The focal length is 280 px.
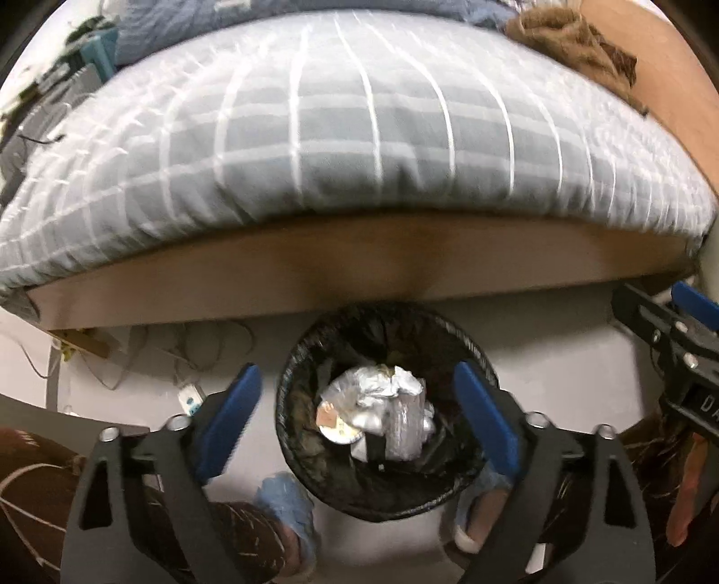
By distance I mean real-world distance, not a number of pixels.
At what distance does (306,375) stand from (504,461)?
0.318 m

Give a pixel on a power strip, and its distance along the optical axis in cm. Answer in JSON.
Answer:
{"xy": [188, 395], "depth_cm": 51.7}

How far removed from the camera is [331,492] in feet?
0.876

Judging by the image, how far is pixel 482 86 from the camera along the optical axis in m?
0.149

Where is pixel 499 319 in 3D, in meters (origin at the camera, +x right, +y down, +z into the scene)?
(0.357, 0.059, 0.624)

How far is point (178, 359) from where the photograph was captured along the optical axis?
0.574 m

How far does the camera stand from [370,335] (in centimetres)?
38.9

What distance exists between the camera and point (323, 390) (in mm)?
420

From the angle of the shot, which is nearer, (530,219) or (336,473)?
(530,219)

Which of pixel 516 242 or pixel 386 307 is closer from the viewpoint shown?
pixel 516 242

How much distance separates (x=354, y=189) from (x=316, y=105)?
6.2 cm

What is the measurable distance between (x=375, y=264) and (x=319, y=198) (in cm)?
12.7

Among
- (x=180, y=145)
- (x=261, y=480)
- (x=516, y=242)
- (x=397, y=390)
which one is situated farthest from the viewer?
(x=261, y=480)

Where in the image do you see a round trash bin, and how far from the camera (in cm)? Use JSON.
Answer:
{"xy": [314, 476], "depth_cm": 28.1}

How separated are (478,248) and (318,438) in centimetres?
35.6

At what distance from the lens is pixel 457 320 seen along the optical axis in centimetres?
62.6

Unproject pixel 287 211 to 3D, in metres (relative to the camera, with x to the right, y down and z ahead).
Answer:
(-0.045, -0.055, 0.172)

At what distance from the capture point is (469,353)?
0.342 meters

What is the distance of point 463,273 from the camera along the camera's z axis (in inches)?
12.38
